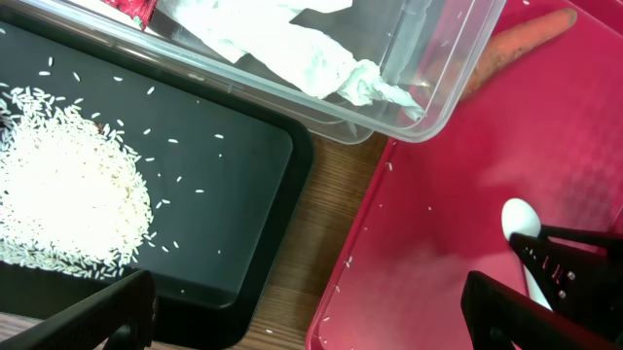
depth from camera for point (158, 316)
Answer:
About 24.9 centimeters
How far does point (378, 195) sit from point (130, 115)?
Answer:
About 20.4 centimeters
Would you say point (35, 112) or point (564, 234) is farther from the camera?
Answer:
Point (564, 234)
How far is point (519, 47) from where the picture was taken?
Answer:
About 24.7 centimeters
